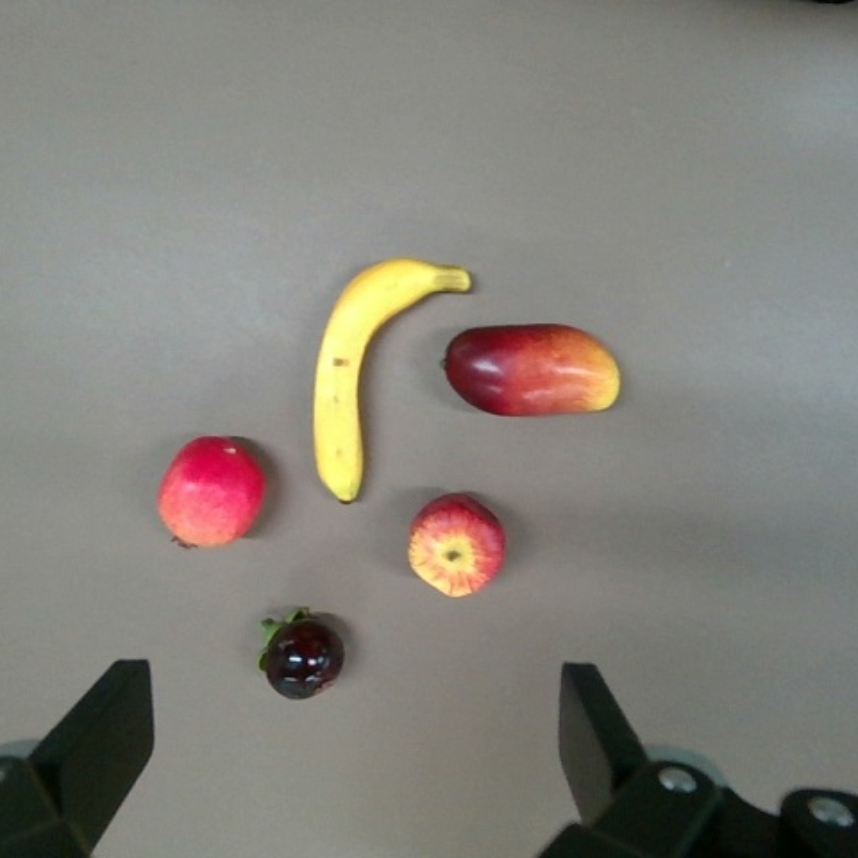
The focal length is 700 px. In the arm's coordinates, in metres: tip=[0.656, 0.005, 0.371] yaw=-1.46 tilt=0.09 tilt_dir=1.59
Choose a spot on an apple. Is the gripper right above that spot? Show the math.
Apple: at (456, 546)
Going straight down, the gripper lands at: (427, 478)
Gap right in the picture ≈ 0.023 m
Gap up in the picture ≈ -0.040 m
Picture right, in the arm's axes = (cos(yaw), sin(yaw)) = (cos(-1.46), sin(-1.46)) = (0.111, -0.994)
Picture up, in the arm's axes = (-sin(yaw), cos(yaw)) = (0.994, 0.111)
Move = gap right * picture right + gap up * picture up = 0.023 * (0.111, -0.994) + (-0.040) * (0.994, 0.111) = (-0.037, -0.027) m
Target = tip + move = (0.656, 0.005) + (-0.037, -0.027) = (0.619, -0.022) m
Distance to move = sqrt((-0.037)^2 + (-0.027)^2) = 0.046 m
Lined up (within 0.02 m)? 0.046 >= 0.02, so no
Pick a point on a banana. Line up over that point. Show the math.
Banana: at (351, 369)
Going straight down, the gripper lands at: (427, 478)
Gap right in the picture ≈ -0.052 m
Gap up in the picture ≈ 0.083 m
Picture right, in the arm's axes = (cos(yaw), sin(yaw)) = (cos(-1.46), sin(-1.46)) = (0.111, -0.994)
Picture up, in the arm's axes = (-sin(yaw), cos(yaw)) = (0.994, 0.111)
Move = gap right * picture right + gap up * picture up = -0.052 * (0.111, -0.994) + 0.083 * (0.994, 0.111) = (0.077, 0.061) m
Target = tip + move = (0.656, 0.005) + (0.077, 0.061) = (0.733, 0.066) m
Distance to move = sqrt(0.077^2 + 0.061^2) = 0.098 m
Lined up already (within 0.02 m)? 0.098 >= 0.02, so no
